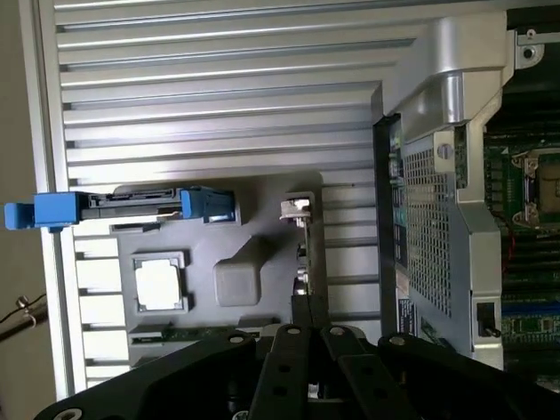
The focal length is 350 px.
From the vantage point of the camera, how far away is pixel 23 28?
36.3 centimetres

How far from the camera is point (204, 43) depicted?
13.99 inches

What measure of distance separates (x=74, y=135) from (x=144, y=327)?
21.4 centimetres

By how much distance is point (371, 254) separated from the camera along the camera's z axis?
357 millimetres

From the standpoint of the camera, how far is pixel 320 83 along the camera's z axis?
351 millimetres

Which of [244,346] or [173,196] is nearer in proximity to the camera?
[244,346]

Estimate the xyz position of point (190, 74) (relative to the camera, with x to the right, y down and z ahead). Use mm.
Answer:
(-91, -139, 358)

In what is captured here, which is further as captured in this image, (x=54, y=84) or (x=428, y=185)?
(x=54, y=84)

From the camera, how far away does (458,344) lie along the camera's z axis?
20.9 centimetres

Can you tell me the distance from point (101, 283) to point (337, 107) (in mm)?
310

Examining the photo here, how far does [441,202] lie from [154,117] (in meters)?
0.287

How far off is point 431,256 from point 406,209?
0.200ft

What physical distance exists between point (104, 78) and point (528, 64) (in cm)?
36.7

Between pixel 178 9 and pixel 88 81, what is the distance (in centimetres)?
12.0

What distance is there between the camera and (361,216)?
0.357 metres

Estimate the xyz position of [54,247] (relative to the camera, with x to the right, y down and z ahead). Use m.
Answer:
(-0.243, 0.041, 0.373)

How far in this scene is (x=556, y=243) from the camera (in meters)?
0.335

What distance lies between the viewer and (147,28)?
358 mm

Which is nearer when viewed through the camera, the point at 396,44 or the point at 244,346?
the point at 244,346

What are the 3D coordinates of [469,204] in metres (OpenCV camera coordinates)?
(0.111, -0.003, 0.203)

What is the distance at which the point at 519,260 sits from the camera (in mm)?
337

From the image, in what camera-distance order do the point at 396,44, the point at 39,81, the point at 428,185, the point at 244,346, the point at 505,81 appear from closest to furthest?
1. the point at 244,346
2. the point at 505,81
3. the point at 428,185
4. the point at 396,44
5. the point at 39,81

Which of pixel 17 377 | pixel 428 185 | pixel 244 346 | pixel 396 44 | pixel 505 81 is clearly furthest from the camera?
pixel 17 377
